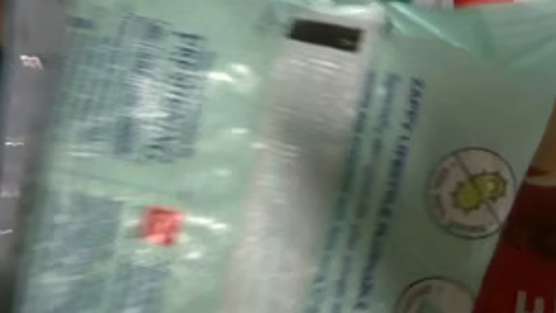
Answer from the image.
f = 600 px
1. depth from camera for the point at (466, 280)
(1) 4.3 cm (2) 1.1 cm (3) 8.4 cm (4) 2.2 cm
3
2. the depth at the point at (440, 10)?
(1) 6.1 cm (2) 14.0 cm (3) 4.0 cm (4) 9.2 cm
4
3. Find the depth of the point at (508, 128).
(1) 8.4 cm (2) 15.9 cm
1
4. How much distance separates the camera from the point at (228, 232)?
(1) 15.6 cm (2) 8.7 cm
2
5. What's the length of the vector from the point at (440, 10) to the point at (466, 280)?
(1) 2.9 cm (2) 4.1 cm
2
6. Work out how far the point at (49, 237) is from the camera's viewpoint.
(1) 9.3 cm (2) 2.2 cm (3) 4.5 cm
1
